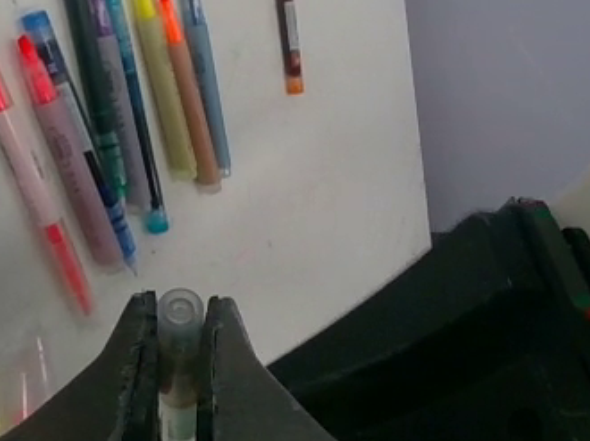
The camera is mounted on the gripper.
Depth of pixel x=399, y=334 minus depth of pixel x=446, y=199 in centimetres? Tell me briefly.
Just about -59 cm.
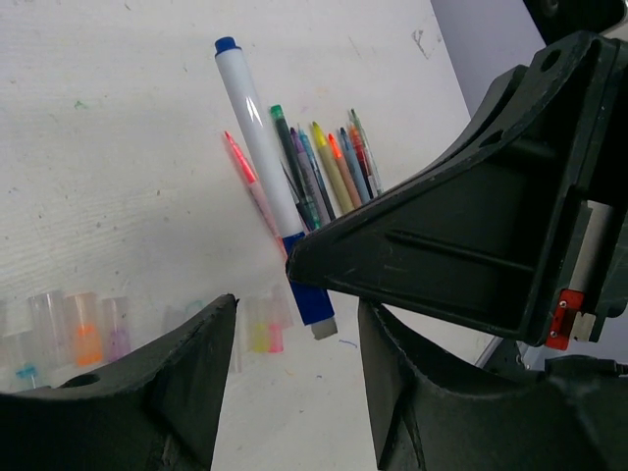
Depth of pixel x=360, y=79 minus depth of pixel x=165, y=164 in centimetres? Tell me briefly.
Just about 18 cm.
